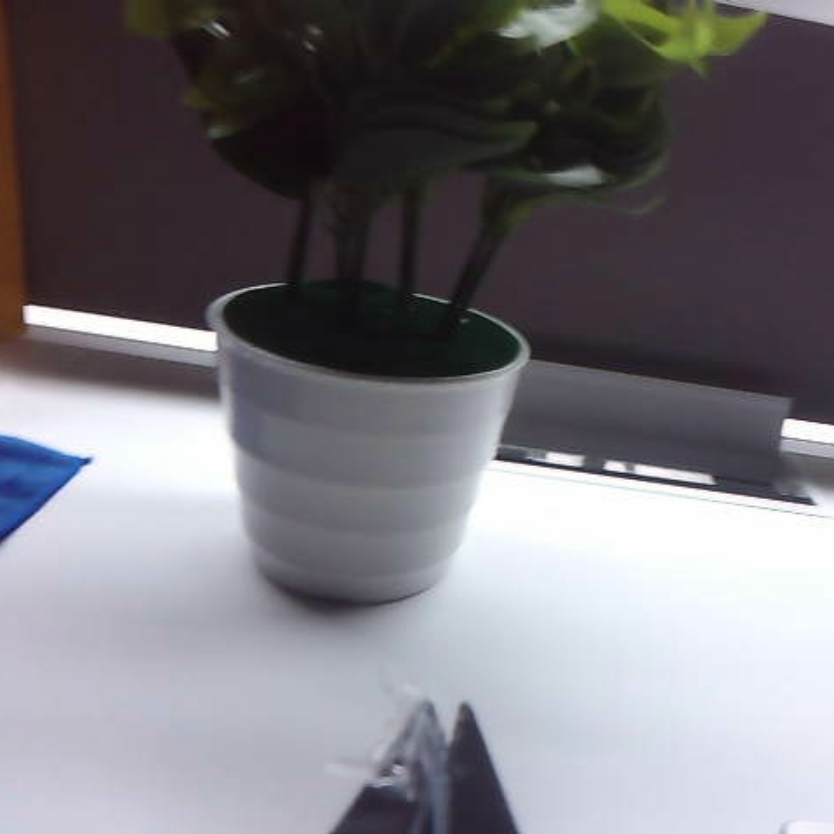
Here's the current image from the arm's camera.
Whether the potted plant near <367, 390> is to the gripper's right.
nope

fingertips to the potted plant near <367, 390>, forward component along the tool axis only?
242 mm

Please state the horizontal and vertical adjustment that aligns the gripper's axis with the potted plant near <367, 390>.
59 mm left / 76 mm down

